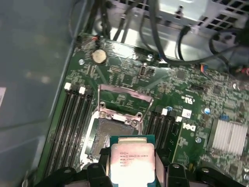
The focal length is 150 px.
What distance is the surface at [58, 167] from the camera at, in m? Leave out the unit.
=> 0.216
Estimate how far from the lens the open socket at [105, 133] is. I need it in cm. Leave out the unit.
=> 21.8
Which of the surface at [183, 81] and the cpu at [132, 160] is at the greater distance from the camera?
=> surface at [183, 81]
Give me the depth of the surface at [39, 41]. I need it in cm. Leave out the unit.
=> 14.4
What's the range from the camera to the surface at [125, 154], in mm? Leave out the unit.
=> 145
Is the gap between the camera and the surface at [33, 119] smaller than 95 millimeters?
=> no
